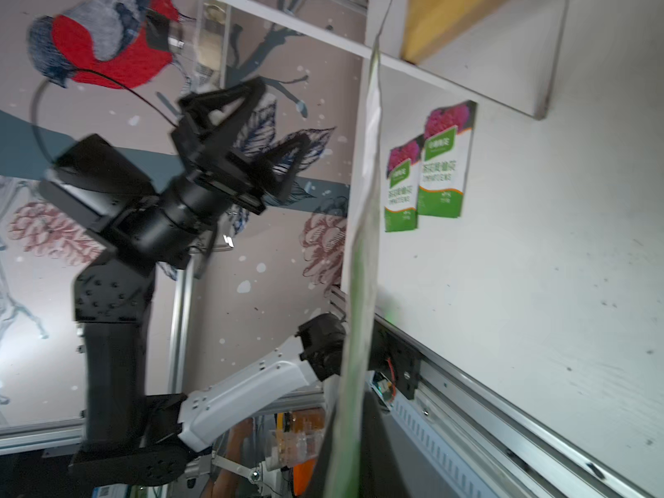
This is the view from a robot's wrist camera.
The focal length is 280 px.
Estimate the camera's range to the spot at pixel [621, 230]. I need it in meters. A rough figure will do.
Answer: 0.19 m.
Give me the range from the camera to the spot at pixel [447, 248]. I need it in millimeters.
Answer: 370 mm.
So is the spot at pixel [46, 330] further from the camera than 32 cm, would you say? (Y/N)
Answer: Y.
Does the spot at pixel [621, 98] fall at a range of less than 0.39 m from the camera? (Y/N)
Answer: Y.
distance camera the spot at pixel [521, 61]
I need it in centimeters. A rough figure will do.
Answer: 28 cm.
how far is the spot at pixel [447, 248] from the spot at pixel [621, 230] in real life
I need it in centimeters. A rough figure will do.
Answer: 19 cm.
